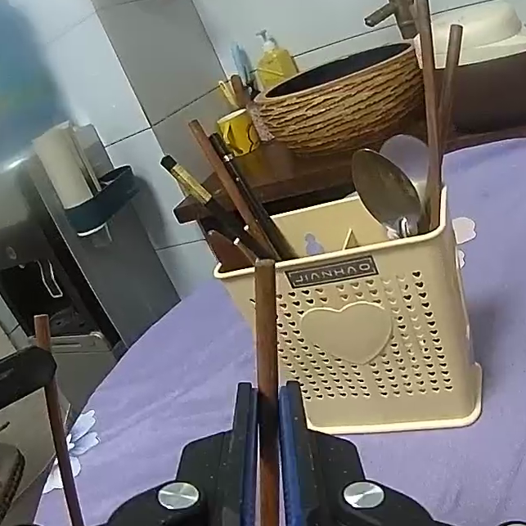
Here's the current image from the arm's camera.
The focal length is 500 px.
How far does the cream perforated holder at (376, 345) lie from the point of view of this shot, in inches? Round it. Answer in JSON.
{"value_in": 12}

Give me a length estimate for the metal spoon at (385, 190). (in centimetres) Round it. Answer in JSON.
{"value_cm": 6}

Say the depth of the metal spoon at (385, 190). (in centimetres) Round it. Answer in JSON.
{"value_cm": 29}

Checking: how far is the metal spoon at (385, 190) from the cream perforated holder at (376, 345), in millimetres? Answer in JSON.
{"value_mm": 94}

